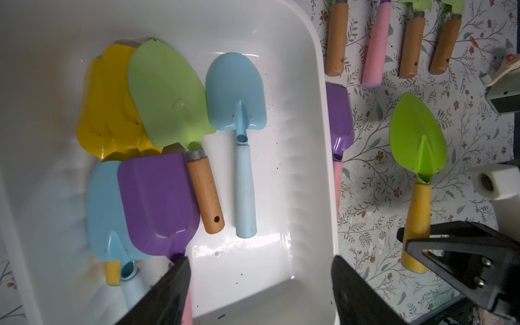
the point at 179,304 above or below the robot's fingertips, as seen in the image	below
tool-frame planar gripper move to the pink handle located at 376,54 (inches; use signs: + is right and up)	(6, 4)
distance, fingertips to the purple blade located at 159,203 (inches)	5
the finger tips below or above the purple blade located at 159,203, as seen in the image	below
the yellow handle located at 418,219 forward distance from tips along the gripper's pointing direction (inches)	4
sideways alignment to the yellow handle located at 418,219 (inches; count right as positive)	7
